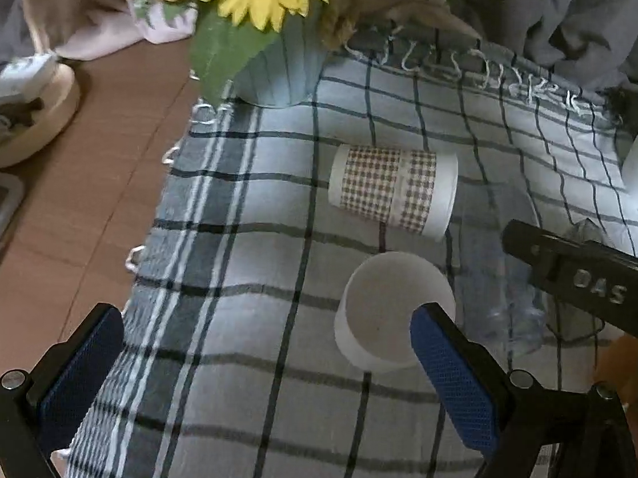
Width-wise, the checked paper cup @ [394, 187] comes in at 59 mm.
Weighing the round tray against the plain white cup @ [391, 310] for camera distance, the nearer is the plain white cup.
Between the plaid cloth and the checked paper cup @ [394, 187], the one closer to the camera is the plaid cloth.
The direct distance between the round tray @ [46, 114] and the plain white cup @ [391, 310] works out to 399 mm.
